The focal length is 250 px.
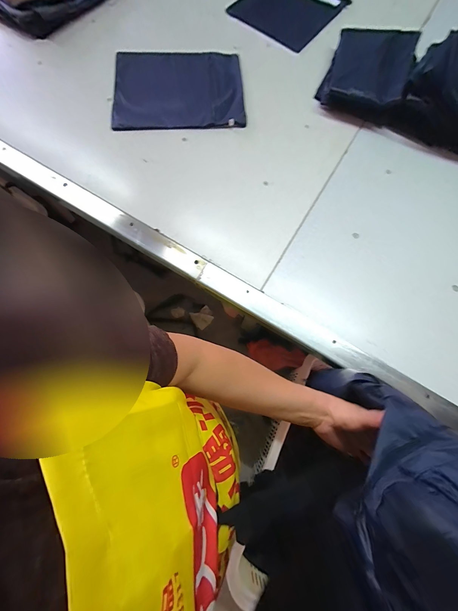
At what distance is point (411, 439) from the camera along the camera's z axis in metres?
0.269

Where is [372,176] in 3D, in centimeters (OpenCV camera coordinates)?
(36.0, -32.3, 62.2)

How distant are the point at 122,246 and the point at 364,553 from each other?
4.618ft

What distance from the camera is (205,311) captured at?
4.290 feet

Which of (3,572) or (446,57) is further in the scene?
(446,57)

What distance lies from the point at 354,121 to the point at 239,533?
1.298 meters

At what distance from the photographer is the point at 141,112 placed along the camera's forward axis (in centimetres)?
61.8

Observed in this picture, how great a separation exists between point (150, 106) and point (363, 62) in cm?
57.6

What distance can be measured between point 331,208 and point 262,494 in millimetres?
960

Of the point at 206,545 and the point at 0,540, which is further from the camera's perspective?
the point at 206,545

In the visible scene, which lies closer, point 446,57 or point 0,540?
point 0,540

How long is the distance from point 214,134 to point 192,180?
171 millimetres

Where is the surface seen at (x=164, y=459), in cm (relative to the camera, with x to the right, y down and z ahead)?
(-4.9, 11.8, 18.9)

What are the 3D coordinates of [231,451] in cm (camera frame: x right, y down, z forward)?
(0.4, 21.7, 36.8)

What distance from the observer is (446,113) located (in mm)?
601

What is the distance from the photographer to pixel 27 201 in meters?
1.123

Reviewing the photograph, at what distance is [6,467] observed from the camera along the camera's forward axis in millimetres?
119

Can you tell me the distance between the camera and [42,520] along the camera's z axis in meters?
0.127

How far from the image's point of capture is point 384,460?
267mm

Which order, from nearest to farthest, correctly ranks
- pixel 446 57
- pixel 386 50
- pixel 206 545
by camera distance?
1. pixel 206 545
2. pixel 446 57
3. pixel 386 50

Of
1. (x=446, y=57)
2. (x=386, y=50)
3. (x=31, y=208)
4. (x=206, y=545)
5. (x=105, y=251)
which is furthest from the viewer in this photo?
(x=105, y=251)

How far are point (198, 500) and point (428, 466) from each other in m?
0.221

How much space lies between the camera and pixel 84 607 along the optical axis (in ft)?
0.331
